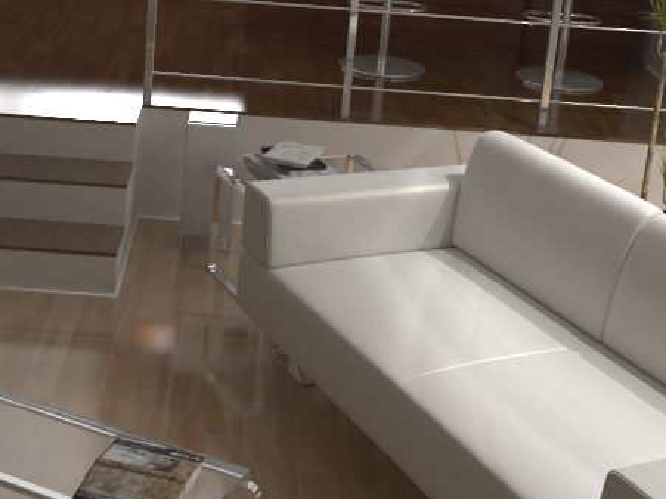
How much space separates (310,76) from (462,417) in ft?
9.09

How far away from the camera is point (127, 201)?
178 inches

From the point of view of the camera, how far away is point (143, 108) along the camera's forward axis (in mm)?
4849

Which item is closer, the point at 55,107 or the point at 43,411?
the point at 43,411

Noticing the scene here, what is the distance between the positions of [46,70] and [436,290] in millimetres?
2314

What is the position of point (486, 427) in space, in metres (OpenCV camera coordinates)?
(0.33, 0.38, 2.93)

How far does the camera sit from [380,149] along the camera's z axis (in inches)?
195

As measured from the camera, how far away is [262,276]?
3691mm

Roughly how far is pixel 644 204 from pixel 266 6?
305cm

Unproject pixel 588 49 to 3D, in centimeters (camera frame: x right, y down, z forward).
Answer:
(122, -95, 616)

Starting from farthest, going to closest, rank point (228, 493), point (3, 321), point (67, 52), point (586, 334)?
point (67, 52), point (3, 321), point (586, 334), point (228, 493)

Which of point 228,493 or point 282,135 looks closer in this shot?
point 228,493

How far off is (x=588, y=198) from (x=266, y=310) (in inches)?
36.9

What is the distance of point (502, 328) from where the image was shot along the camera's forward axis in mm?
3391

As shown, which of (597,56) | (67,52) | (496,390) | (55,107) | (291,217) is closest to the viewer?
(496,390)

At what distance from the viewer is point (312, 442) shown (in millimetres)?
3577

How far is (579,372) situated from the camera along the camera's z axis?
10.5ft

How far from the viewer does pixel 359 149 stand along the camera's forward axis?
4953mm

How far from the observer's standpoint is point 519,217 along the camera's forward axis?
3.65m

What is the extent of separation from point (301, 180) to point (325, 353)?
1.99ft

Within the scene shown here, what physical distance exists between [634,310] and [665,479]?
35.0 inches

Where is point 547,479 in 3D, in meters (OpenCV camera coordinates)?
(0.43, 0.46, 2.76)

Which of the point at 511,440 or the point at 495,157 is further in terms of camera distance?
the point at 495,157
